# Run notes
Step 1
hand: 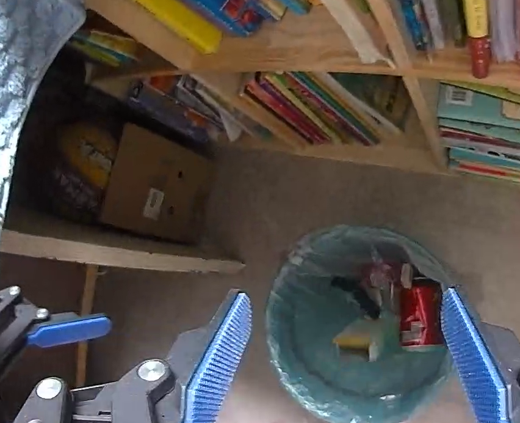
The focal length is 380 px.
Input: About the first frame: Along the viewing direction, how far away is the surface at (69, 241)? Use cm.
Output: 48.6
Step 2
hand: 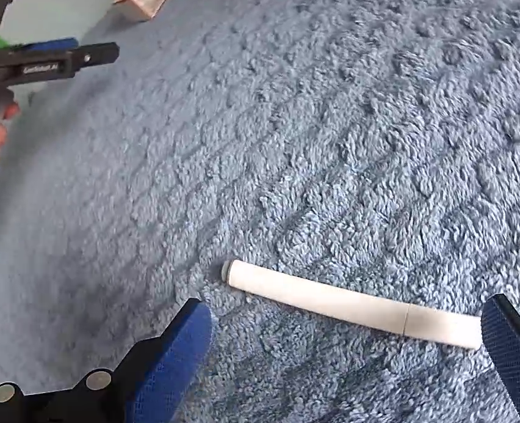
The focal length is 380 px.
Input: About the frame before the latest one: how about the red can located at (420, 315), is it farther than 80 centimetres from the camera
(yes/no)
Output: no
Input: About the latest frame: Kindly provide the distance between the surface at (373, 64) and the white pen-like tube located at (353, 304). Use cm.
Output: 13.4
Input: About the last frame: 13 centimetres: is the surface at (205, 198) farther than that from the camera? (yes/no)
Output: yes
